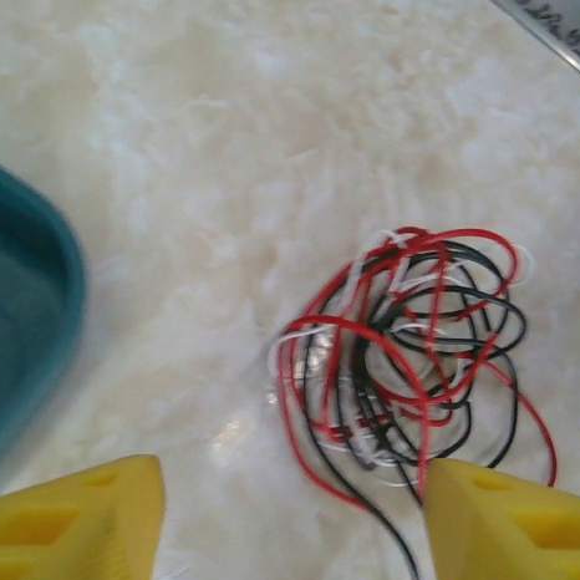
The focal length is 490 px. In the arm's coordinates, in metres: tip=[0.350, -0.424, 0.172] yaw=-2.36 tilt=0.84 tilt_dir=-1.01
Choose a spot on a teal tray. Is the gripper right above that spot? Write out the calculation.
Teal tray: pixel (13, 283)
Going straight down, the gripper lands at: (219, 484)
Error right in the picture ≈ -0.105 m
Error up in the picture ≈ 0.092 m
Picture right, in the arm's axes = (cos(yaw), sin(yaw)) = (cos(-2.36), sin(-2.36)) = (-0.710, -0.704)
Picture up, in the arm's axes = (-sin(yaw), cos(yaw)) = (0.704, -0.710)
Move = error right × picture right + error up × picture up = -0.105 × (-0.710, -0.704) + 0.092 × (0.704, -0.710) = (0.139, 0.009) m
Goal = tip + move = (0.350, -0.424) + (0.139, 0.009) = (0.489, -0.415) m
Length of the move = √(0.139² + 0.009²) = 0.139 m
Lined up (within 0.02 m)? 0.139 ≥ 0.02, so no
